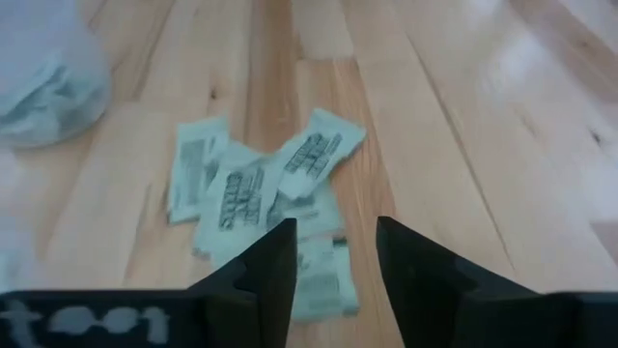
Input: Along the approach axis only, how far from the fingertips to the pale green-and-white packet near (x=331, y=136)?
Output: 3.3in.
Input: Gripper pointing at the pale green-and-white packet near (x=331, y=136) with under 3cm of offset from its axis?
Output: Yes.
